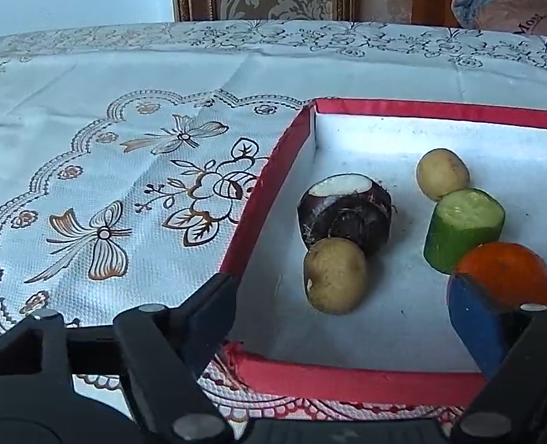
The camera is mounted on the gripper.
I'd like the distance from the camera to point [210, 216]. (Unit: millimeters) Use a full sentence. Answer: The distance between the lens and point [210, 216] is 268 mm.
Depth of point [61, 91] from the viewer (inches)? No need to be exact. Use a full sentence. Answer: The estimated depth of point [61, 91] from the camera is 17 in.
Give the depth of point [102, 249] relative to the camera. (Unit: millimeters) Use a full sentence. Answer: Point [102, 249] is at a depth of 247 mm.
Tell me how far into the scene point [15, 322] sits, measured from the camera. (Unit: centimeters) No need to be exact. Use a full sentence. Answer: The depth of point [15, 322] is 21 cm.
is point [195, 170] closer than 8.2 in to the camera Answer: No.
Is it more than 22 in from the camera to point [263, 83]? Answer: No.
